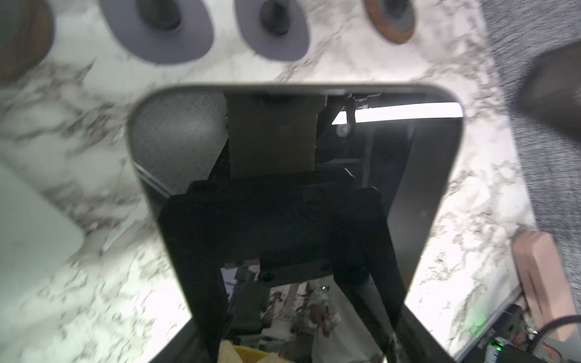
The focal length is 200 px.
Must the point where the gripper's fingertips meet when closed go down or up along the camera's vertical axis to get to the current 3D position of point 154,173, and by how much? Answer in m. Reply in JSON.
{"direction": "up", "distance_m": 0.061}

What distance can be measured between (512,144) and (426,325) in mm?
362

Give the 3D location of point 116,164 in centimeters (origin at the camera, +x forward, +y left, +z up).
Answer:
(15.9, 14.3, 1.6)

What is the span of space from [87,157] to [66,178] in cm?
1.9

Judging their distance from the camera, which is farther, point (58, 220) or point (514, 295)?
point (514, 295)

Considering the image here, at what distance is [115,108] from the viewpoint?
0.16m

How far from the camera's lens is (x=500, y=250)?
34.7 cm

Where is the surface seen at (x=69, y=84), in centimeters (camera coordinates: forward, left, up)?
(15.2, 17.2, 7.1)

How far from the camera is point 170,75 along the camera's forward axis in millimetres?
178

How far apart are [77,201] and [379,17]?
1.201ft

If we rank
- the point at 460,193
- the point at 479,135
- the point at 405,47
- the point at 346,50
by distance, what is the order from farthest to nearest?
the point at 479,135 → the point at 460,193 → the point at 405,47 → the point at 346,50

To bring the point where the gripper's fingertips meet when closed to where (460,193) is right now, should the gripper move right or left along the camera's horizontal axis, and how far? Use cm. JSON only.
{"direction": "right", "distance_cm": 25.2}

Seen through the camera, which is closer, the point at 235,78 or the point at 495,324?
the point at 235,78

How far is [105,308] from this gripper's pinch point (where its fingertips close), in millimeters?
156

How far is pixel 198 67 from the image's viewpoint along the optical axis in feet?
0.61

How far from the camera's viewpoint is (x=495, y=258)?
33.9 cm

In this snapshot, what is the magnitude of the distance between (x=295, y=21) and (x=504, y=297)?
507 millimetres

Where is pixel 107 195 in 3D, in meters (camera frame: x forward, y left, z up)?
(0.155, 0.147, -0.007)

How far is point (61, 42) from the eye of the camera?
152 millimetres

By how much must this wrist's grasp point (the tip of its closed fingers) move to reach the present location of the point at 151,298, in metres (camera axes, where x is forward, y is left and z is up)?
(0.066, 0.116, -0.031)

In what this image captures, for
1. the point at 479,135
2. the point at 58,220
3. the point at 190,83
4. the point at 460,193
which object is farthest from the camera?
the point at 479,135

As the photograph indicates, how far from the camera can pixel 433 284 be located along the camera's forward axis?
0.28m

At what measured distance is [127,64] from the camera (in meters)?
0.17

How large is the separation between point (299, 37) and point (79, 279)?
0.28 m

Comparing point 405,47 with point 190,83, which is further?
point 405,47

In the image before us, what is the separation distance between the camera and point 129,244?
15.7 cm

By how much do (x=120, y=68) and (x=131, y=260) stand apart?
0.474ft
